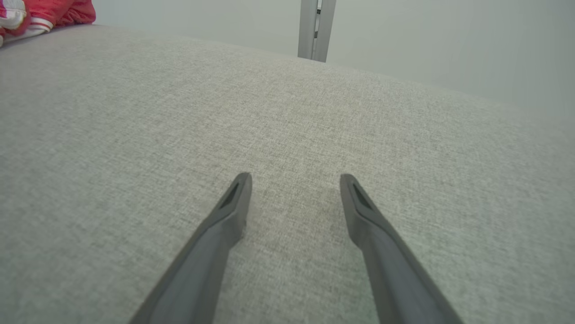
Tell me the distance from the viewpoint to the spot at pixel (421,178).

About 12.4 cm

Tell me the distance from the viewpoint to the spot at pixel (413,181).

About 12.3 cm

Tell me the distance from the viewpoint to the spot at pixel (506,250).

About 9.6 cm

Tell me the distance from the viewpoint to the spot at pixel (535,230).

About 10.4 cm

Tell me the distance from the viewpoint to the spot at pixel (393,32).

About 48.3 cm

